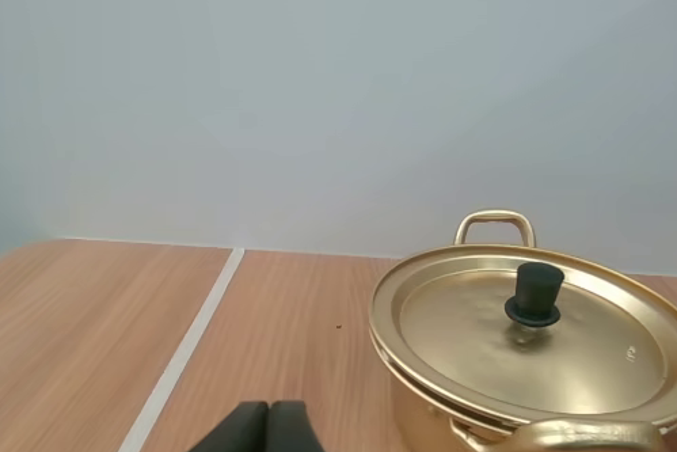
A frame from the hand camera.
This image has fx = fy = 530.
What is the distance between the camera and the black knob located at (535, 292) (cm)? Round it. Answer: 27 cm from the camera.
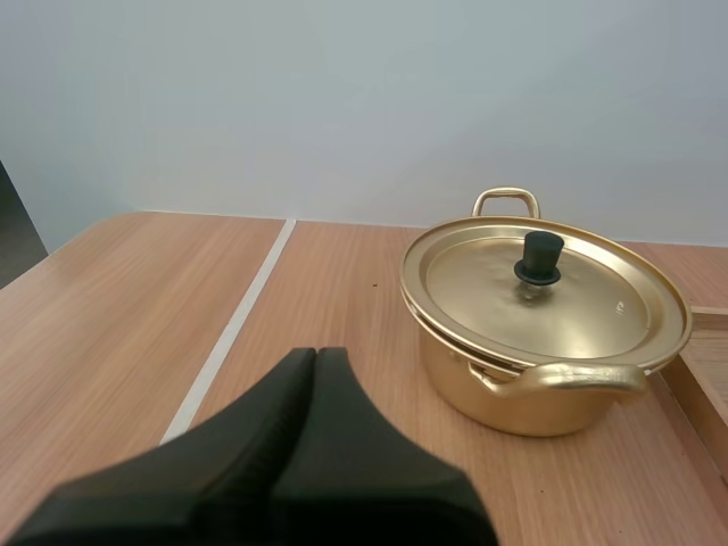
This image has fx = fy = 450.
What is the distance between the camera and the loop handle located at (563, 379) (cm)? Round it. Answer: 19 cm from the camera.
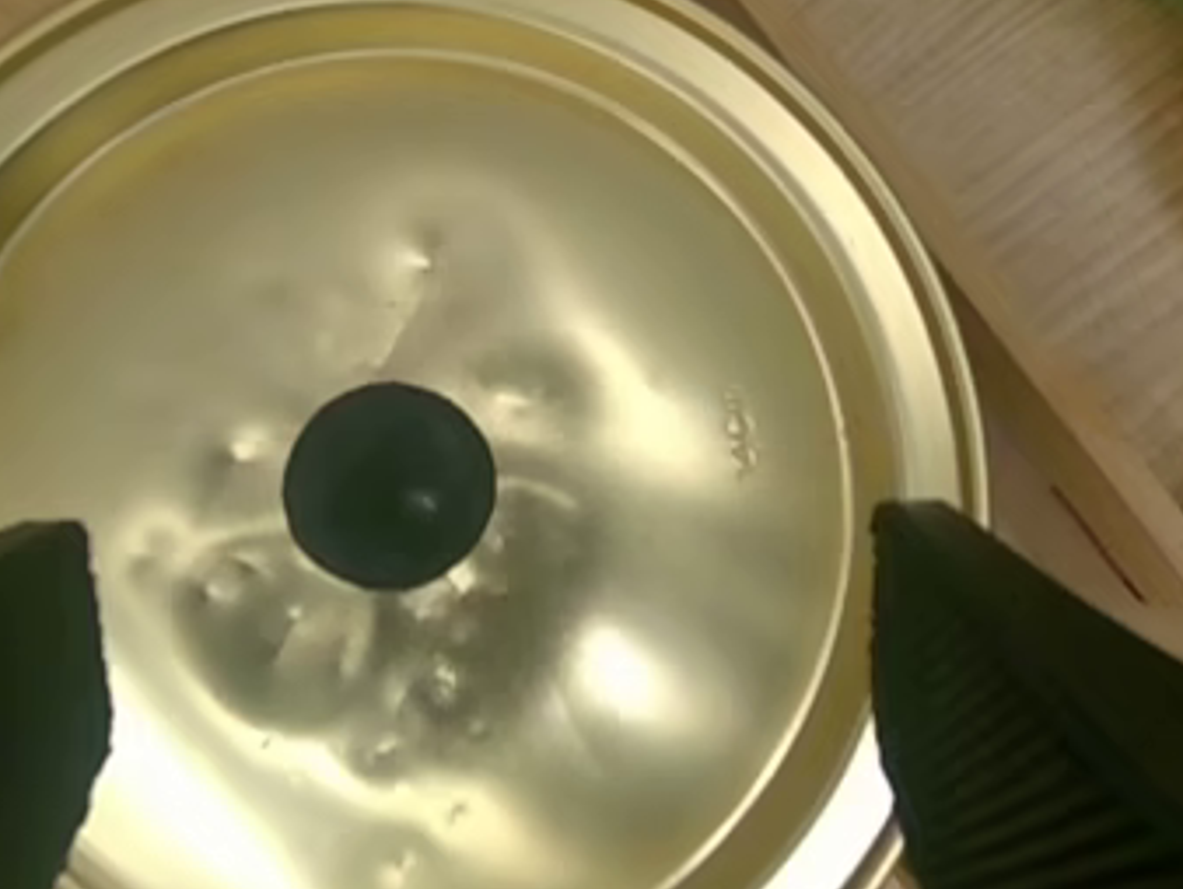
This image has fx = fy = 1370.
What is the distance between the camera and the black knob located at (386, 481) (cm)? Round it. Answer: 18 cm from the camera.
